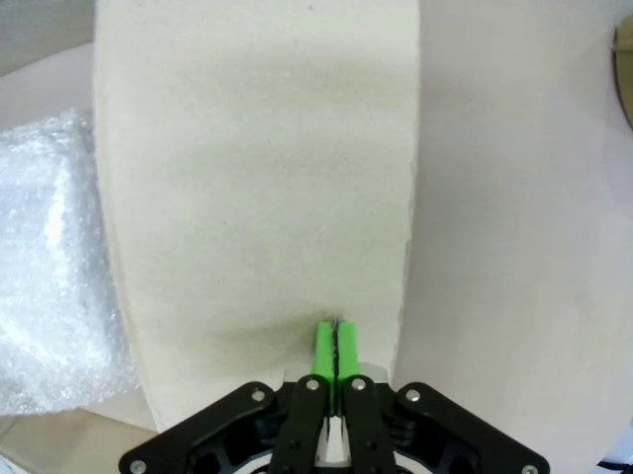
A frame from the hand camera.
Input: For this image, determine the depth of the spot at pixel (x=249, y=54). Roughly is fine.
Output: 12 centimetres
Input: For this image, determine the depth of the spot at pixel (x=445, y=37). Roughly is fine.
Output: 17 centimetres
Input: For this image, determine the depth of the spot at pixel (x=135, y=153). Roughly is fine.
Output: 13 centimetres
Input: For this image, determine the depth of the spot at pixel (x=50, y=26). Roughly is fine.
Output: 19 centimetres
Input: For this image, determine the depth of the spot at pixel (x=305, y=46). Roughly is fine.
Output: 12 centimetres
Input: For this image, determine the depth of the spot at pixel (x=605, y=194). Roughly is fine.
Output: 17 centimetres
